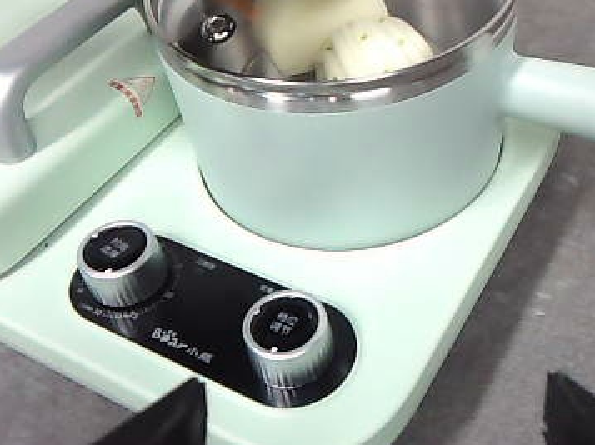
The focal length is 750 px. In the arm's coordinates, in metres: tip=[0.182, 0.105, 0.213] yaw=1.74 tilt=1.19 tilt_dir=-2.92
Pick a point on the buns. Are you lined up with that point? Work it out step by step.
Buns: pixel (327, 30)
Going straight down, the gripper lands: below the picture
Error right in the picture ~ -0.032 m
Error up in the picture ~ 0.249 m
Picture right, in the arm's axes = (cos(yaw), sin(yaw)) = (cos(1.74), sin(1.74)) = (-0.168, 0.986)
Picture up, in the arm's axes = (-sin(yaw), cos(yaw)) = (-0.986, -0.168)
Move = error right * picture right + error up * picture up = -0.032 * (-0.168, 0.986) + 0.249 * (-0.986, -0.168) = (-0.240, -0.073) m
New position = tip + move = (0.182, 0.105) + (-0.240, -0.073) = (-0.058, 0.032) m
Length of the move = sqrt((-0.240)**2 + (-0.073)**2) = 0.251 m
Lined up (within 0.02 m)? 0.251 >= 0.02, so no
